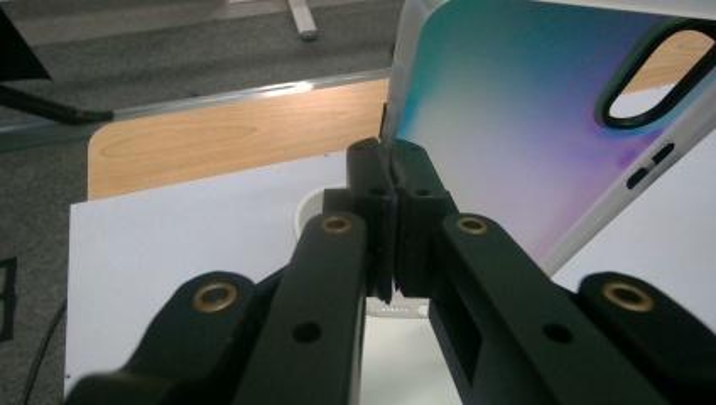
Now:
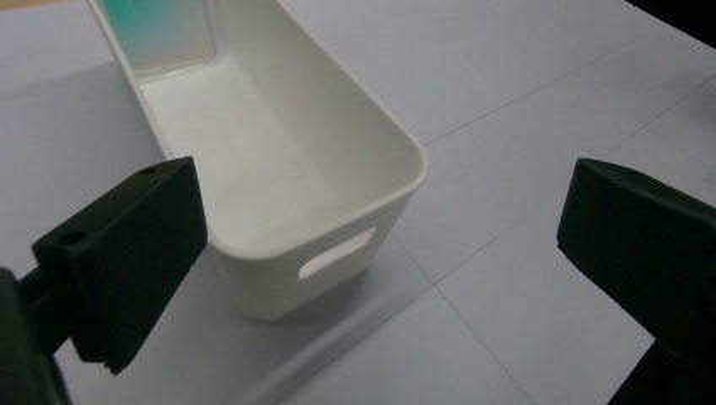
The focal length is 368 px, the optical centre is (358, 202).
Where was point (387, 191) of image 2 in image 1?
out of view
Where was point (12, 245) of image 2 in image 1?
out of view
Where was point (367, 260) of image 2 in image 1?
out of view
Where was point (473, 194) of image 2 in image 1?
out of view
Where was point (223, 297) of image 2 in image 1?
out of view
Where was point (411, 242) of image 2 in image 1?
out of view
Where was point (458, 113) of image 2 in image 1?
out of view
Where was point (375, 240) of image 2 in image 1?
out of view
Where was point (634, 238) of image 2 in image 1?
on the gripper
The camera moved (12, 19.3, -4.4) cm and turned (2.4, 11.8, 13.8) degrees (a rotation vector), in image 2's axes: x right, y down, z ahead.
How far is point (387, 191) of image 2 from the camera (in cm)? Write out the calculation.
Match in image 1: out of view, so can't triangulate
Depth by eye ≈ 19.6 cm
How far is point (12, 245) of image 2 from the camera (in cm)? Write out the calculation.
Match in image 1: out of view, so can't triangulate
Depth by eye ≈ 20.3 cm
